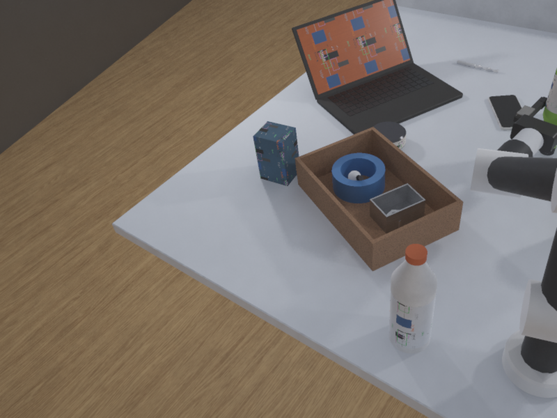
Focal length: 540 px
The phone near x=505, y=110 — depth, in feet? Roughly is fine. 4
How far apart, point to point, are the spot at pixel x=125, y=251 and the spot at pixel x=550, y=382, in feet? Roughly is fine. 6
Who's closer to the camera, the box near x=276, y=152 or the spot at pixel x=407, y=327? spot at pixel x=407, y=327
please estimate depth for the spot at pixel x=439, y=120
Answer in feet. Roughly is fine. 4
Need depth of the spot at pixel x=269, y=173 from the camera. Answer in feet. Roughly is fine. 4
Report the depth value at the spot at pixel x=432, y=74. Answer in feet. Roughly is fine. 5
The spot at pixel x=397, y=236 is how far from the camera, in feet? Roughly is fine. 3
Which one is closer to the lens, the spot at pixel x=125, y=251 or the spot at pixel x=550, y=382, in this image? spot at pixel x=550, y=382
